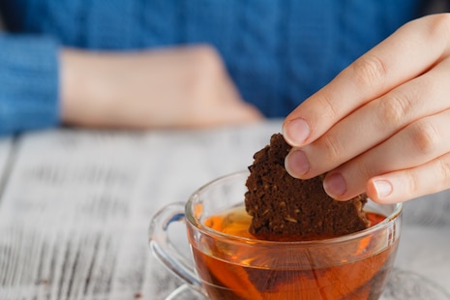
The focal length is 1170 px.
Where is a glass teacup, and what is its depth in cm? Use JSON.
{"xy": [279, 270], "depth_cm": 51.6}
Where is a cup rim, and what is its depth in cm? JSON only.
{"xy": [282, 244], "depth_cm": 50.8}
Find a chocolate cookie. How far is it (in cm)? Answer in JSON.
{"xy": [295, 201], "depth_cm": 53.6}
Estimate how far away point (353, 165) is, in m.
0.534
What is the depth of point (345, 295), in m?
0.531
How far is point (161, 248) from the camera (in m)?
0.579
